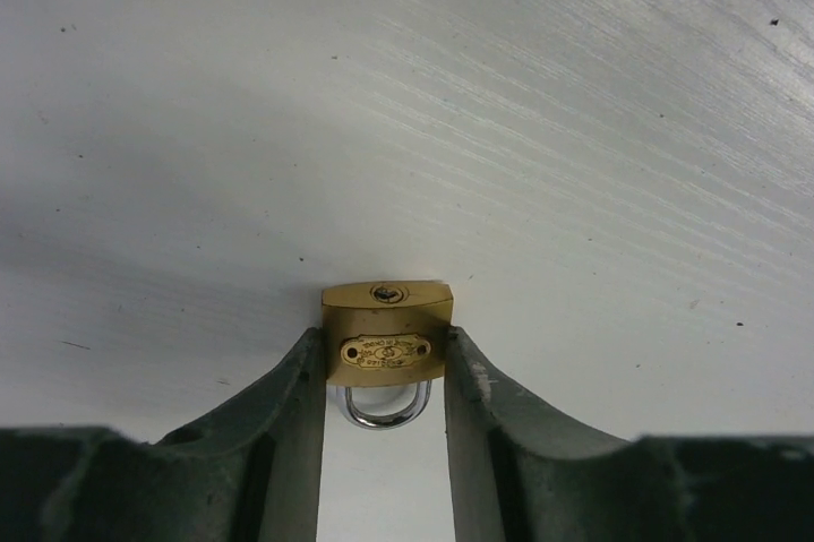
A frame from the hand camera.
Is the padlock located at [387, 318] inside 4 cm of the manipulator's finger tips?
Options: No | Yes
Yes
